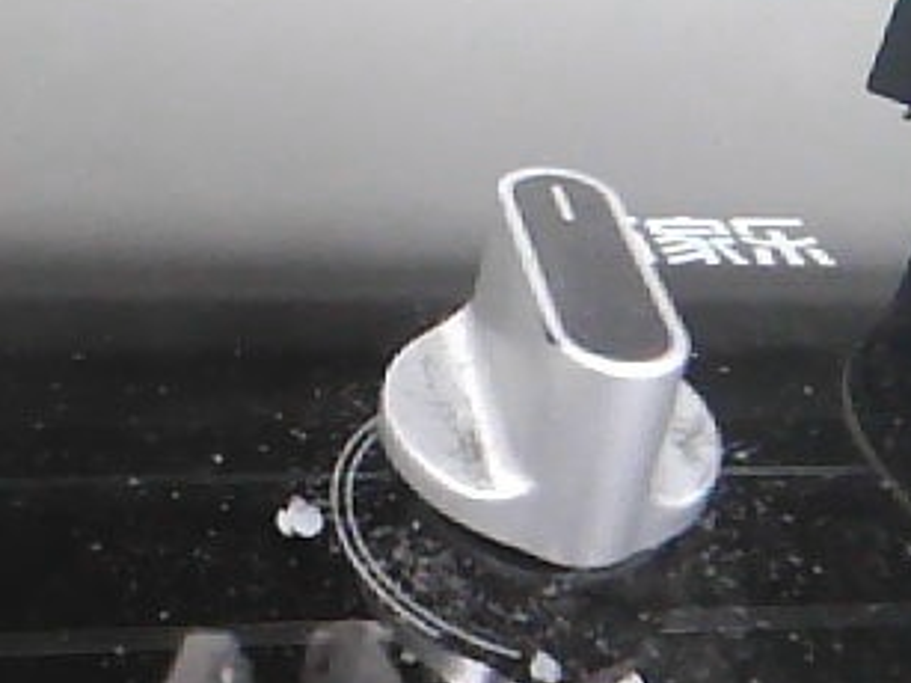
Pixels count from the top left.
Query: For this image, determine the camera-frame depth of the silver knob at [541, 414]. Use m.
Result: I'd say 0.16m.
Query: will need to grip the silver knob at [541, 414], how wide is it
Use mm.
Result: Something like 36mm.
